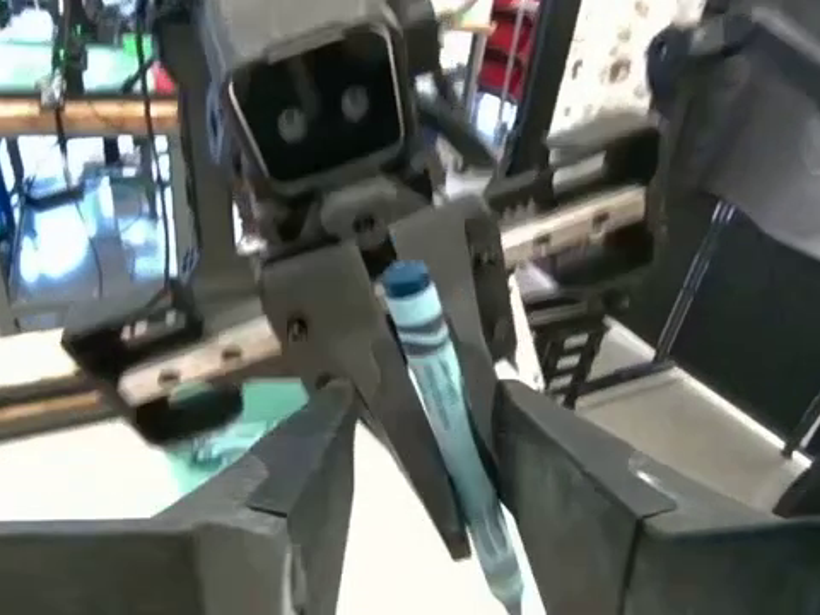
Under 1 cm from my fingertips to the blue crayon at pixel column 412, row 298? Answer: no
